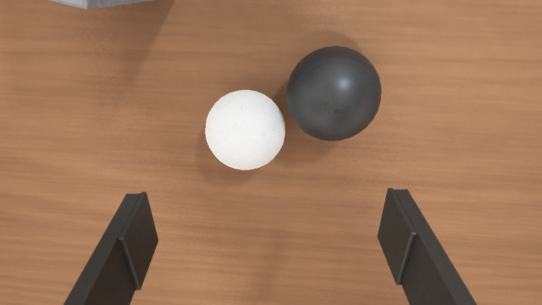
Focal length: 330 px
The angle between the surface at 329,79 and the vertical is 54°.
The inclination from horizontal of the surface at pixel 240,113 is 47°.
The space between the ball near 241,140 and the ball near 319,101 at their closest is 0.5 centimetres.
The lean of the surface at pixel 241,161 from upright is 65°.
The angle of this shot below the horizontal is 62°.
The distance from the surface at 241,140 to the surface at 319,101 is 3.8 centimetres.
